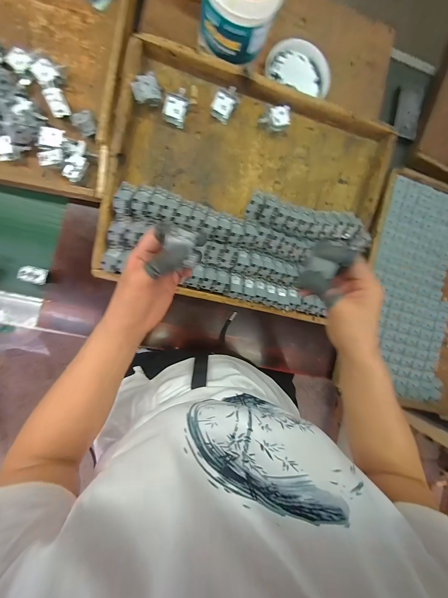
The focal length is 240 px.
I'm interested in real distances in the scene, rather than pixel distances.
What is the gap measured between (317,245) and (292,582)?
0.30 meters

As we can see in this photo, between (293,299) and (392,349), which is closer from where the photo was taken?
(293,299)

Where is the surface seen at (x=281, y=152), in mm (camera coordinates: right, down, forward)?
(110, -284, 457)

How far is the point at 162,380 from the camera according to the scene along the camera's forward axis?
0.40m

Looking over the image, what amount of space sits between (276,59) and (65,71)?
0.38 metres

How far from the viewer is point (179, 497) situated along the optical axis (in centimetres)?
18.0

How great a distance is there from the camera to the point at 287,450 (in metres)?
0.24

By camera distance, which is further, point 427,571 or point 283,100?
point 283,100

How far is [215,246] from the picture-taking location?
0.42 meters

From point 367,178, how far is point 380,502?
523 mm

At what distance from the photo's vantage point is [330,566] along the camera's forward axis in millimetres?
162

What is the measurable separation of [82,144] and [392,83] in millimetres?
656

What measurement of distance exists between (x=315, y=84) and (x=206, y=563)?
2.291ft

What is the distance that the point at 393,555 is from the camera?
182 mm

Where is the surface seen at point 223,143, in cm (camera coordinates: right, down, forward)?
(-0.1, -29.0, 43.9)

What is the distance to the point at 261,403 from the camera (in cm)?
32.3

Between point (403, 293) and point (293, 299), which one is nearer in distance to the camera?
point (293, 299)

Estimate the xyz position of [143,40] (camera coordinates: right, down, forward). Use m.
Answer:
(-0.126, -0.407, 0.368)

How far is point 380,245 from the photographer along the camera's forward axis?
20.30 inches

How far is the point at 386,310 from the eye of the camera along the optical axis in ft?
1.74

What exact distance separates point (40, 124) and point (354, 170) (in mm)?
578

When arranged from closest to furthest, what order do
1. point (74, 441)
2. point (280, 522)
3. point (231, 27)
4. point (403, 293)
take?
point (280, 522)
point (74, 441)
point (231, 27)
point (403, 293)

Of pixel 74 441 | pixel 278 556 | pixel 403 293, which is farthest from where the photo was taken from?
pixel 403 293
